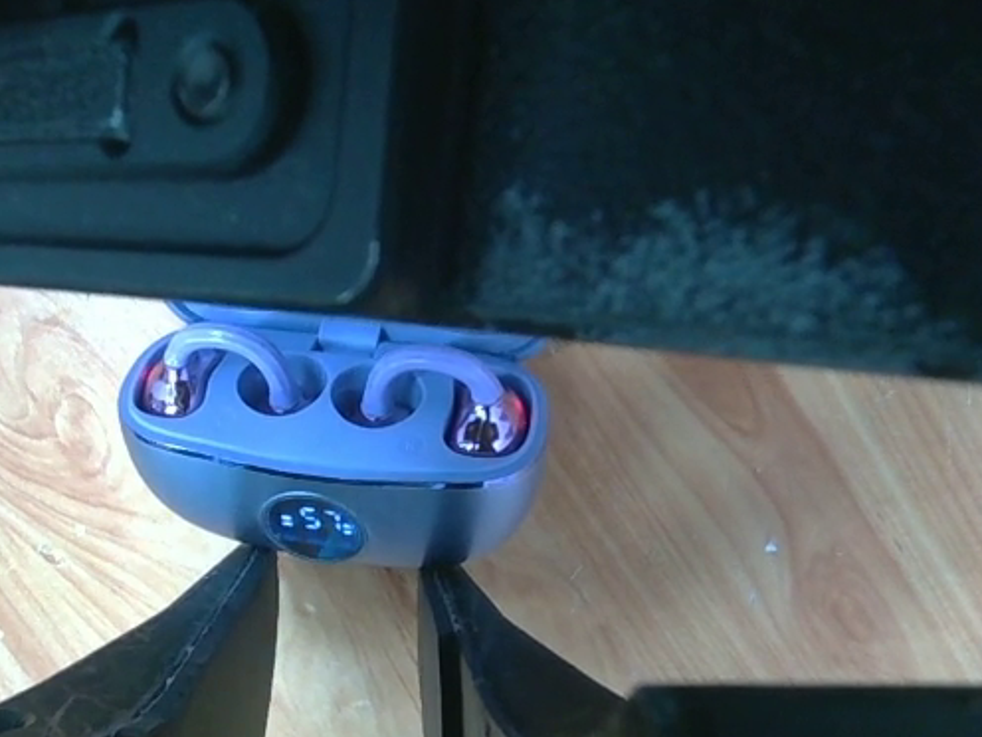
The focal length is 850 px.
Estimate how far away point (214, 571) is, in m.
0.121
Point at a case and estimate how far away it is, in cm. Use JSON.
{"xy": [262, 474], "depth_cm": 11.5}
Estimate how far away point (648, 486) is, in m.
0.143
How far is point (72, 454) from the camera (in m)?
0.158
